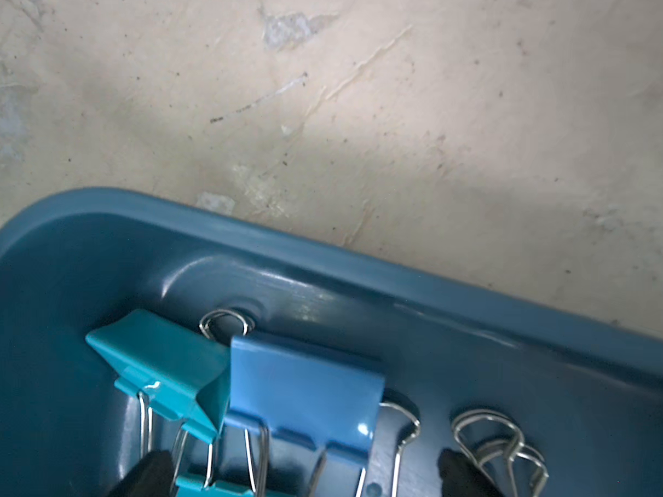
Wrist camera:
The depth gap between the spot at pixel column 297, row 248 and the farther spot at pixel column 443, row 134 is 6.0 cm.
From where the picture was taken, the spot at pixel column 482, row 82 is about 13.2 cm away.
The distance between the camera and the spot at pixel column 197, row 21 comes out to 14.9 cm.
In this image, the depth of the spot at pixel column 365, row 155 is roughly 13.9 cm.
The straight-line distance between the spot at pixel column 377, row 68 and the spot at pixel column 365, row 155 is 2.9 cm.
Measured from the camera, the spot at pixel column 377, row 68 is 13.8 cm away.
The Euclidean distance from the spot at pixel column 197, row 21 to the spot at pixel column 297, row 248 measures 12.2 cm.
The spot at pixel column 378, row 446 lies at roughly 13.7 cm from the camera.
